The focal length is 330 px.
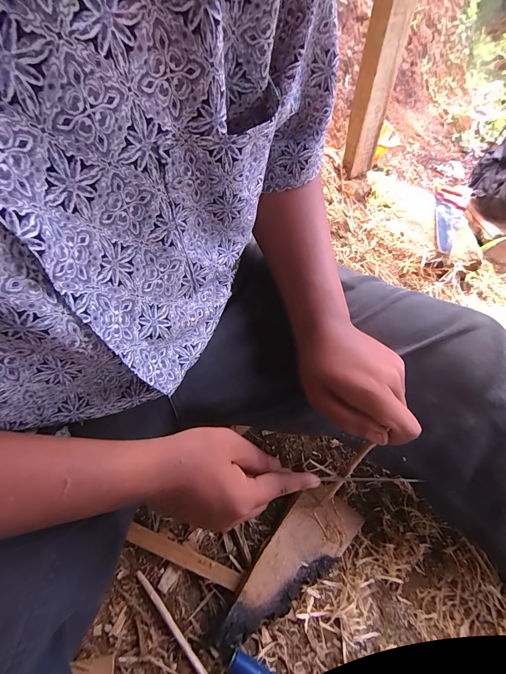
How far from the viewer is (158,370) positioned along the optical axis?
256 millimetres

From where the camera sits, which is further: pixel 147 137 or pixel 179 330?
pixel 179 330

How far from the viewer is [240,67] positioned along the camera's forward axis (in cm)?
20.8

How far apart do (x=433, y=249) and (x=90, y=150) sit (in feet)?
3.081

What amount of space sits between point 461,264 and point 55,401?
0.967m

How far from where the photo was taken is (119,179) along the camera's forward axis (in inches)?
7.48

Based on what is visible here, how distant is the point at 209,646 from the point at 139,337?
363 millimetres

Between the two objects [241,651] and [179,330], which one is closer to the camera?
[179,330]

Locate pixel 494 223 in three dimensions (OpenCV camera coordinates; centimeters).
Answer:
(104.3, -49.1, 140.4)

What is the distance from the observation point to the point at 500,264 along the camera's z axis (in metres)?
1.402

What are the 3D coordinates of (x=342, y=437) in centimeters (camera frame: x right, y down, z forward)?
(10.2, 11.6, 37.4)

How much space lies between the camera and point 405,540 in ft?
1.429

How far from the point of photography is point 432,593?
0.413 metres

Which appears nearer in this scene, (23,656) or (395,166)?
(23,656)

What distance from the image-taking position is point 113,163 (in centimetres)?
18.1

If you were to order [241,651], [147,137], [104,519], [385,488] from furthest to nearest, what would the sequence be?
[385,488] > [241,651] > [104,519] > [147,137]

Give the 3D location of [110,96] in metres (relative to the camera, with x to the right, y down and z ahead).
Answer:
(-0.070, -0.118, 0.160)

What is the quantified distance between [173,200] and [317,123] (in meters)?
0.163

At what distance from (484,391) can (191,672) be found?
432 mm

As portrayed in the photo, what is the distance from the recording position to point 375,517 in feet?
1.471

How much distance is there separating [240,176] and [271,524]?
0.416 metres

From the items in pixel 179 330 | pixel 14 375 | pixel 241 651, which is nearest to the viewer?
pixel 14 375

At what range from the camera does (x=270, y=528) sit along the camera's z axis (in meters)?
0.428
